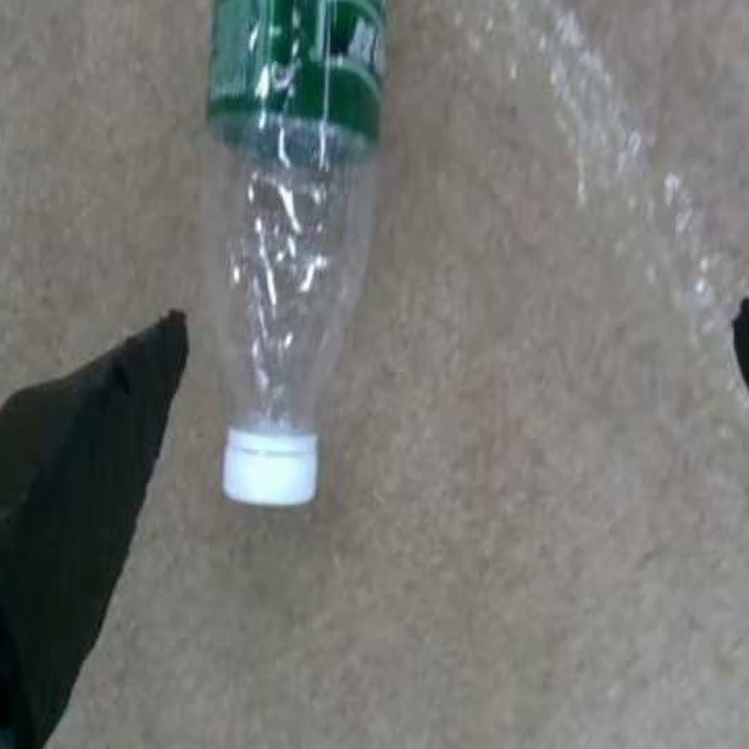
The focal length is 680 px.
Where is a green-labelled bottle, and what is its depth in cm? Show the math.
Location: (300, 35)
Edges: (215, 169), (378, 175)
Size in the image = √((378 − 215)² + (175 − 169)²) = 163 px
Actual size ≈ 5.6 cm
Depth = focal length × actual size / size in the image = 680 × 5.6 / 163 = 23.4 cm
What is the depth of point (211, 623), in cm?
26.3
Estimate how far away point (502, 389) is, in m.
0.280
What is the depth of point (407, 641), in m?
0.271
